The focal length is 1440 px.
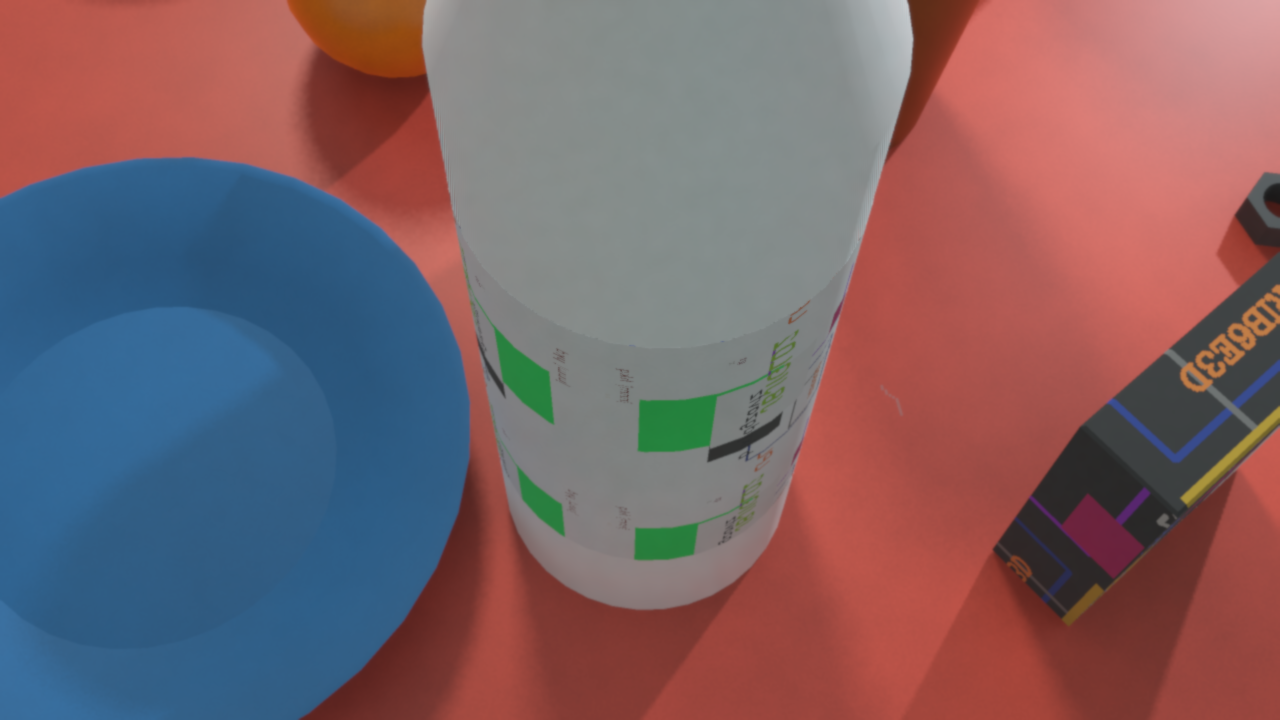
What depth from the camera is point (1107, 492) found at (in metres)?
0.316

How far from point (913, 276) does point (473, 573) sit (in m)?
0.153

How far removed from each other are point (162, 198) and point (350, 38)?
6.9cm

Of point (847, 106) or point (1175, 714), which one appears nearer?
point (847, 106)

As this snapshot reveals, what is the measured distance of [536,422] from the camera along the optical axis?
28.7 cm

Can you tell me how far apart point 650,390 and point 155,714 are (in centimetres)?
16.9

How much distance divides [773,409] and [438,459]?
0.121 m

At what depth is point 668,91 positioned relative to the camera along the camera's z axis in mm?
192

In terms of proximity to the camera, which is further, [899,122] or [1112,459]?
[899,122]

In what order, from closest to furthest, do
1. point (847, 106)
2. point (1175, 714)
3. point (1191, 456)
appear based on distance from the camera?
point (847, 106)
point (1191, 456)
point (1175, 714)

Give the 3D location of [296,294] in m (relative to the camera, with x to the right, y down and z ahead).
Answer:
(-0.096, -0.018, 0.403)

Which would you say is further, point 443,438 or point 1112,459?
point 443,438

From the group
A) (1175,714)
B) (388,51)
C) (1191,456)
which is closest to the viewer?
(1191,456)

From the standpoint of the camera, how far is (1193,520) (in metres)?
0.387

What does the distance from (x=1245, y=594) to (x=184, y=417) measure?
0.939 feet

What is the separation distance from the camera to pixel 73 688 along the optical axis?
35.3 cm

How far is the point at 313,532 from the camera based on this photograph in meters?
0.378

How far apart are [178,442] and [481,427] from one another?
8.1 centimetres

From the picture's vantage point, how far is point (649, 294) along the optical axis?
0.223 metres

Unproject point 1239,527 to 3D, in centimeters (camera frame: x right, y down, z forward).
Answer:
(16.0, 4.5, 38.6)

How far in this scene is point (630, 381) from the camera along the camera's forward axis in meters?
0.252

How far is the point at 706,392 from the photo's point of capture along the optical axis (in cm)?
25.7

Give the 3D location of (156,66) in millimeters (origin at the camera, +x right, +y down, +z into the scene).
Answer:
(-150, -91, 449)
